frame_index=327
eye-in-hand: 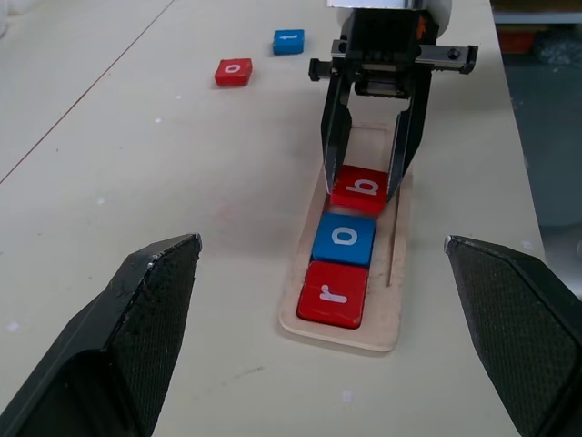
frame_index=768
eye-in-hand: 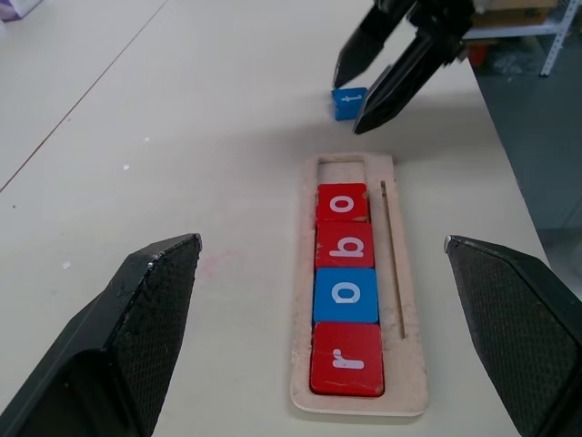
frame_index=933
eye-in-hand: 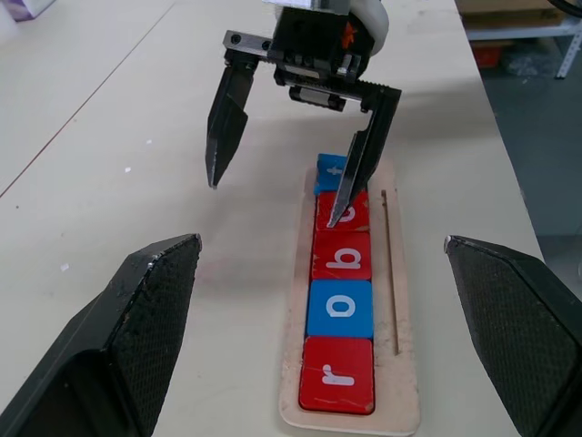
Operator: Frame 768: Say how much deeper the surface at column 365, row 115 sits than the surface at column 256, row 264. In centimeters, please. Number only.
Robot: 4.1
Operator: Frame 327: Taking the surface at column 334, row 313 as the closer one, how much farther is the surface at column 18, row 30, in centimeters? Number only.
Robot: 24.4
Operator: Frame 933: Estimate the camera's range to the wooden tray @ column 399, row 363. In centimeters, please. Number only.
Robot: 15.4
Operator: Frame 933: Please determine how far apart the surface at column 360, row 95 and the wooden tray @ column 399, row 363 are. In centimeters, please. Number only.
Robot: 13.5
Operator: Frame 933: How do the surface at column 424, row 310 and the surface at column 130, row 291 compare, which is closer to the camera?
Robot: surface at column 130, row 291
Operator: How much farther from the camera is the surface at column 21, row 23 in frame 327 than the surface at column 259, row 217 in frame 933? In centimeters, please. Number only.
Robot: 20.7
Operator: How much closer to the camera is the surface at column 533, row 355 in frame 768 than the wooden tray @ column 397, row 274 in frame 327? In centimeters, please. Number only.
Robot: 11.6
